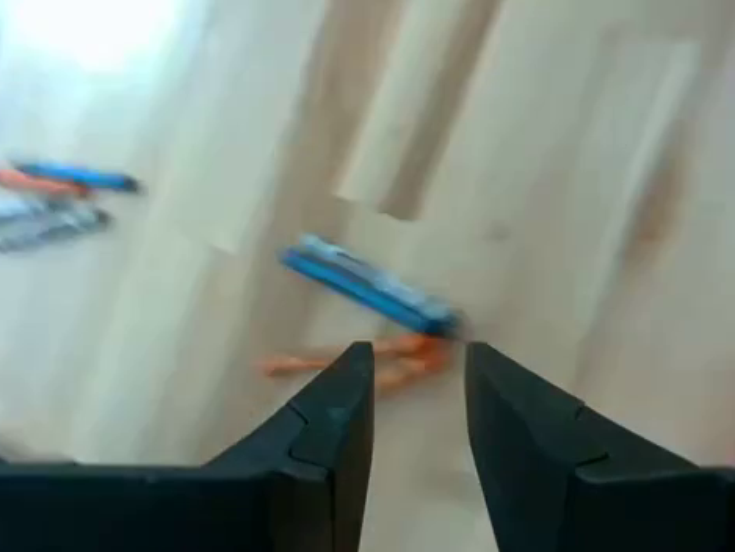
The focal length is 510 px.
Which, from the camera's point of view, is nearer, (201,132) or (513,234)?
(513,234)

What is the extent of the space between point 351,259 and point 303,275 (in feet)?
0.090

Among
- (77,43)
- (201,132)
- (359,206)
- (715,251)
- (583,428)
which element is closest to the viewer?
(583,428)

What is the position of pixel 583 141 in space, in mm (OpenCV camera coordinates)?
(96, -59, 223)

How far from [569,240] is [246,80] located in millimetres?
187

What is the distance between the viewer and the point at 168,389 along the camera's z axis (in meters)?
0.280

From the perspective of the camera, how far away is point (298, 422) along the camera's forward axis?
69mm

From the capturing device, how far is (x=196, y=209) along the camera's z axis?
0.281 meters

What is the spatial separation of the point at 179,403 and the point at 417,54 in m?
0.221

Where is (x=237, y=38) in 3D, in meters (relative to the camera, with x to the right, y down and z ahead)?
(-0.071, -0.131, 0.280)

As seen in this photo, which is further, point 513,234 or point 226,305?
point 226,305

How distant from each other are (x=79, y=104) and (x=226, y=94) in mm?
103

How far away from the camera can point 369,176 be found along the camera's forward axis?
25.2 cm

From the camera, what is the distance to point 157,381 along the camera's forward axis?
28.3 centimetres

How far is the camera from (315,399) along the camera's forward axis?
0.251 ft

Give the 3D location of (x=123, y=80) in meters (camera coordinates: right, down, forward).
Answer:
(-0.145, -0.115, 0.302)

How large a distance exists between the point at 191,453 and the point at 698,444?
24.2cm

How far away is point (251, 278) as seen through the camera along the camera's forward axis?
10.58 inches

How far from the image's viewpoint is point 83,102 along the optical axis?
1.018 ft

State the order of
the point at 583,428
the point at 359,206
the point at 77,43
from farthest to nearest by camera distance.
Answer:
the point at 77,43 → the point at 359,206 → the point at 583,428

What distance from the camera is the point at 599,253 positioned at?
0.218m

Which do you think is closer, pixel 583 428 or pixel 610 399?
pixel 583 428

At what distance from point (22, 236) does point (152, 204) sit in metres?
0.095
